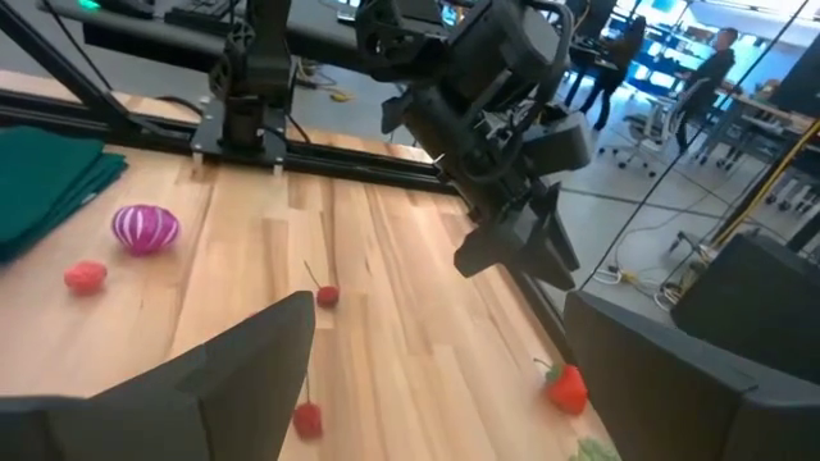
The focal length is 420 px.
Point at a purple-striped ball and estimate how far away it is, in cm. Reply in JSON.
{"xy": [144, 223], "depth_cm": 38.1}
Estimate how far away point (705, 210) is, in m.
3.67
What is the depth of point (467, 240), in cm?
30.9
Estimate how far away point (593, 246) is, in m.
2.56
